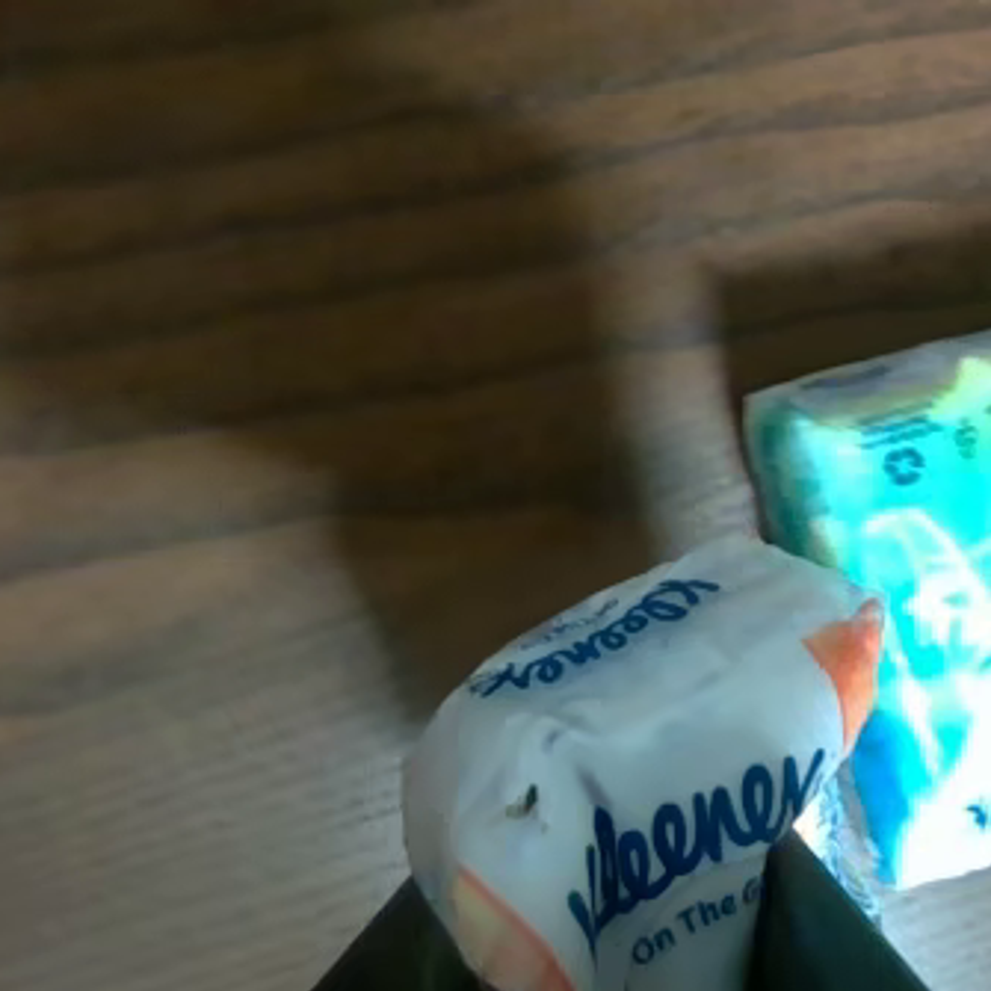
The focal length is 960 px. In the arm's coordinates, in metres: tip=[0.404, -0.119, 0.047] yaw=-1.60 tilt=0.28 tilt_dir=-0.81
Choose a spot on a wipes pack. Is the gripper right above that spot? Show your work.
Wipes pack: at (631, 752)
Spot straight below the gripper: (598, 873)
Offset right in the image ≈ -0.002 m
Offset up in the image ≈ 0.022 m
Image right, in the arm's axes = (cos(yaw), sin(yaw)) = (cos(-1.60), sin(-1.60)) = (-0.029, -1.000)
Image up, in the arm's axes = (-sin(yaw), cos(yaw)) = (1.000, -0.029)
Move = offset right × image right + offset up × image up = -0.002 × (-0.029, -1.000) + 0.022 × (1.000, -0.029) = (0.022, 0.001) m
New position = tip + move = (0.404, -0.119) + (0.022, 0.001) = (0.426, -0.118) m
Distance to move = √(0.022² + 0.001²) = 0.022 m
Lined up (within 0.02 m)? 0.022 ≥ 0.02, so no
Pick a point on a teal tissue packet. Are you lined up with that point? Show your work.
Teal tissue packet: at (959, 460)
Spot straight below the gripper: (598, 873)
Offset right in the image ≈ 0.049 m
Offset up in the image ≈ 0.035 m
Image right, in the arm's axes = (cos(yaw), sin(yaw)) = (cos(-1.60), sin(-1.60)) = (-0.029, -1.000)
Image up, in the arm's axes = (-sin(yaw), cos(yaw)) = (1.000, -0.029)
Move = offset right × image right + offset up × image up = 0.049 × (-0.029, -1.000) + 0.035 × (1.000, -0.029) = (0.034, -0.050) m
New position = tip + move = (0.404, -0.119) + (0.034, -0.050) = (0.438, -0.169) m
Distance to move = √(0.034² + (-0.050)²) = 0.060 m
Lined up (within 0.02 m)? 0.060 ≥ 0.02, so no
